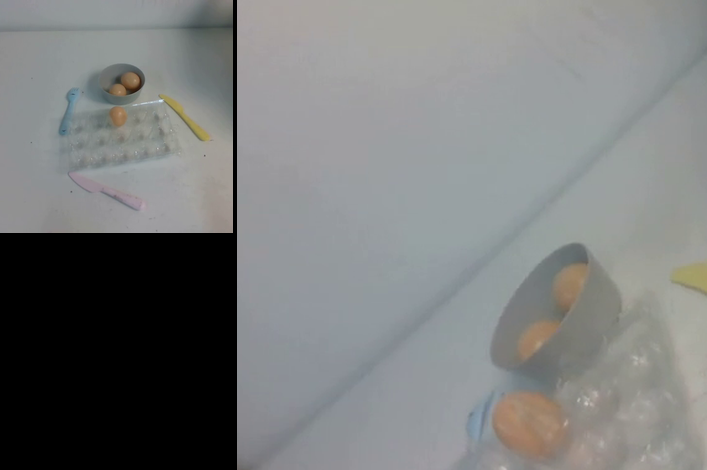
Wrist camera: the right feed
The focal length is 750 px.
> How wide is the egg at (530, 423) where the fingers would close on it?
I'd say 5.4 cm.
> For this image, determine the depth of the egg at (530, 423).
Roughly 53.0 cm.
